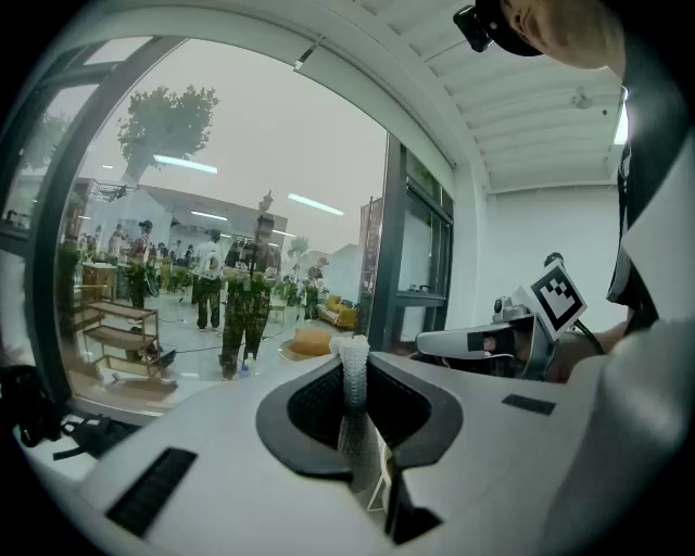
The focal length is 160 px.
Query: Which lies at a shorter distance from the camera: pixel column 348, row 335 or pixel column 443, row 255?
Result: Pixel column 348, row 335
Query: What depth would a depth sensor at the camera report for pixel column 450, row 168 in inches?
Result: ~56.4 inches
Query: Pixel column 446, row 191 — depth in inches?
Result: ~52.2 inches
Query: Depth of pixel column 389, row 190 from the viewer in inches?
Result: ~38.8 inches
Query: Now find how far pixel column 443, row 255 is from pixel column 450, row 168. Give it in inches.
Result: ~38.6 inches
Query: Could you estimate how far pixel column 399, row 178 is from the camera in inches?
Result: ~36.5 inches
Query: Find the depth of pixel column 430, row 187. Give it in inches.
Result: ~46.8 inches
